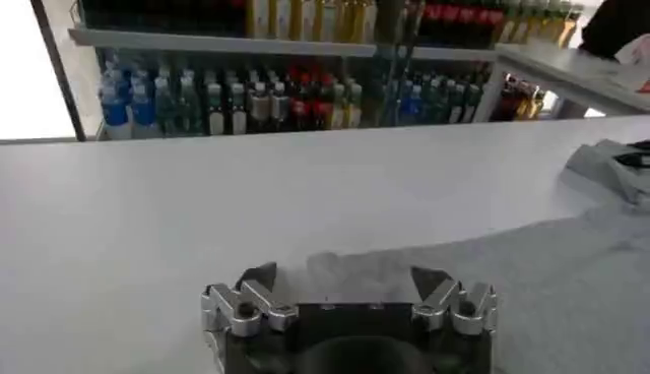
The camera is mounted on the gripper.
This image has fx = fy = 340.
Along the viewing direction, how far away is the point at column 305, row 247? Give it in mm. around 251mm
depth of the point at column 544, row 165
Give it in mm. around 415mm
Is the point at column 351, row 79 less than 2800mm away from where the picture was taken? yep
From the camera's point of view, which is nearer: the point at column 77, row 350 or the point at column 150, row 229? the point at column 77, row 350
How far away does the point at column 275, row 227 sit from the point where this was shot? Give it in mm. around 264mm
